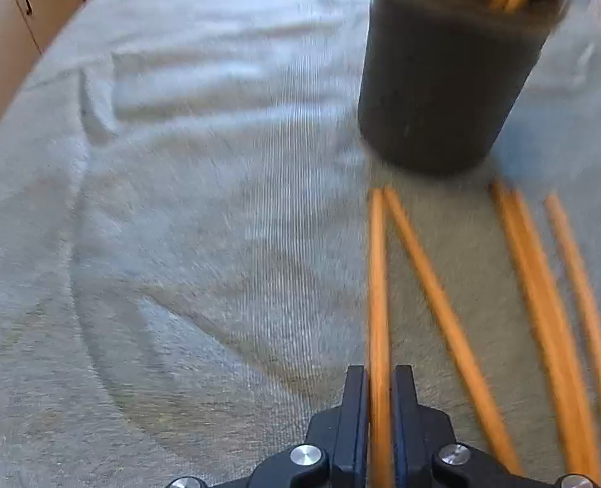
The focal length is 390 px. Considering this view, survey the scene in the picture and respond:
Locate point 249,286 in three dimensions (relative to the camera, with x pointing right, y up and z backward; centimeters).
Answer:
(-2.2, -1.7, -16.5)

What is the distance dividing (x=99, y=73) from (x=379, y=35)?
0.233 meters

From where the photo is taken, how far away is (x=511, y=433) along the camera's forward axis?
12.3cm

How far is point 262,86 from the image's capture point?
0.228 metres

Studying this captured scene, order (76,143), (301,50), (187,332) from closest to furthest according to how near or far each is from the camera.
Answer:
(187,332) < (76,143) < (301,50)

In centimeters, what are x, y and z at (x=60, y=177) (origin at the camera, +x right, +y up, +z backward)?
(-15.2, 4.4, -21.0)

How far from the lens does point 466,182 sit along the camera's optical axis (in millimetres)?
184

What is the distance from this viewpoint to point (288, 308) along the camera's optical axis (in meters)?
0.158

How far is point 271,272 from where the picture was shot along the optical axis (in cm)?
16.7

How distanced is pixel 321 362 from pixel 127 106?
204 millimetres

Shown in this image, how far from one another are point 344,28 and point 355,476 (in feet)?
0.922

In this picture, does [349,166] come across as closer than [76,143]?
Yes

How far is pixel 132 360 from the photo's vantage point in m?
0.152

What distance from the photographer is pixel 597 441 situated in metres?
0.114

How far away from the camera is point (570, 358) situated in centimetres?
13.0

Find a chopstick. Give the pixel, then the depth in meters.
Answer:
(379, 298), 0.155 meters

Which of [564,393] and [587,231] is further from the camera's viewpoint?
[587,231]

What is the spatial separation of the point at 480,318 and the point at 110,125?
240 millimetres
